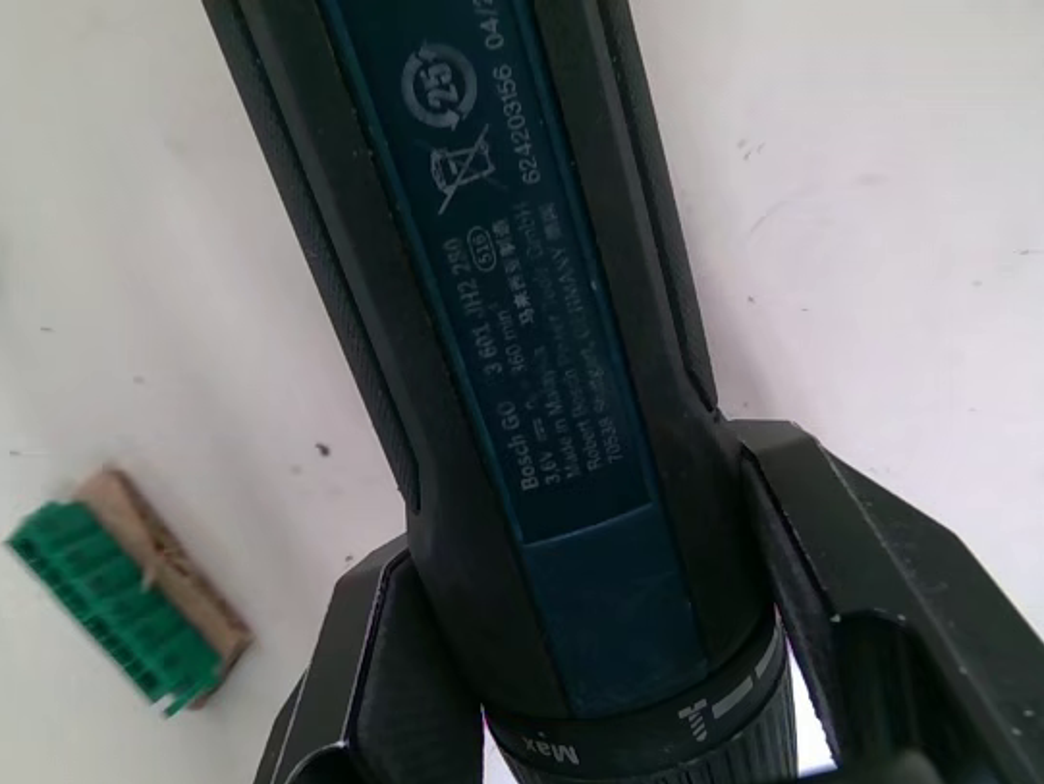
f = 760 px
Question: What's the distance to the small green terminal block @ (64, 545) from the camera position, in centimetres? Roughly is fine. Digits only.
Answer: 13

